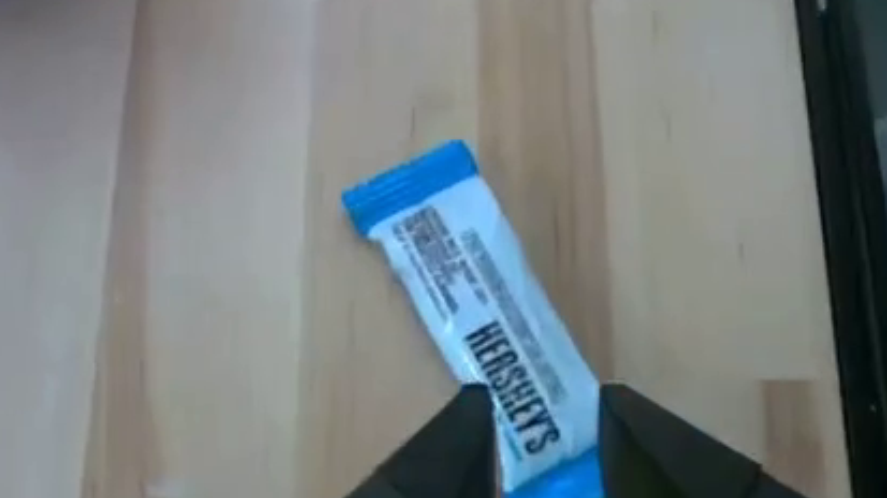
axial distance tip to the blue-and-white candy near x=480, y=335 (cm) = 4.8
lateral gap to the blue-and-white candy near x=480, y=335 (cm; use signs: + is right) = -1.1
